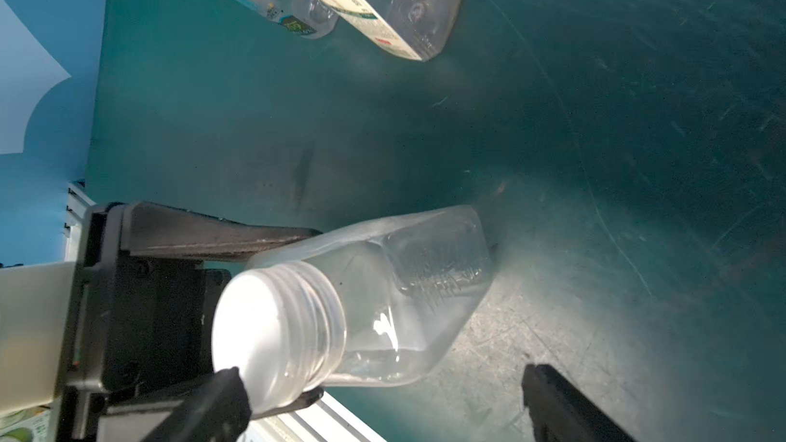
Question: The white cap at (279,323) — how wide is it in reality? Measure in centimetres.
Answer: 4.3 cm

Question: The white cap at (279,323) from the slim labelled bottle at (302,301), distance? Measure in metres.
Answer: 0.009 m

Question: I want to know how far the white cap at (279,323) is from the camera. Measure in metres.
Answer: 0.092 m

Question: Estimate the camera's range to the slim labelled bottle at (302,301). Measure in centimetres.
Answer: 9.9 cm

